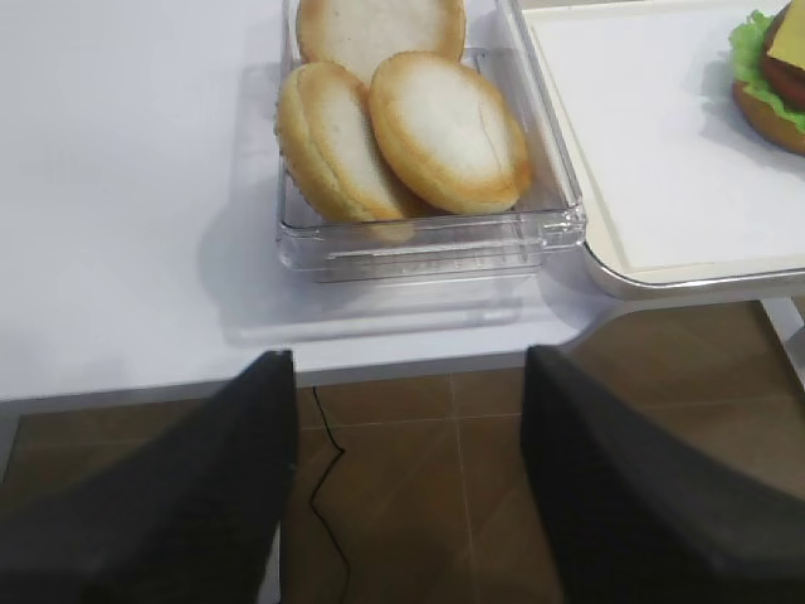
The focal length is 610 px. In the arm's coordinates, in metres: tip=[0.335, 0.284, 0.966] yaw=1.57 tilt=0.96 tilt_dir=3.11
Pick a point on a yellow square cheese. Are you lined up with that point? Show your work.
Yellow square cheese: at (786, 49)
Spot straight below the gripper: (386, 548)
Error right in the picture ≈ 0.211 m
Error up in the picture ≈ 0.239 m
Picture right, in the arm's axes = (cos(yaw), sin(yaw)) = (cos(1.57), sin(1.57)) = (0.001, 1.000)
Picture up, in the arm's axes = (-sin(yaw), cos(yaw)) = (-1.000, 0.001)
Move = error right × picture right + error up × picture up = 0.211 × (0.001, 1.000) + 0.239 × (-1.000, 0.001) = (-0.239, 0.211) m
Goal = tip + move = (0.335, 0.284) + (-0.239, 0.211) = (0.096, 0.495) m
Length of the move = √((-0.239)² + 0.211²) = 0.319 m
Lined up (within 0.02 m)? 0.319 ≥ 0.02, so no
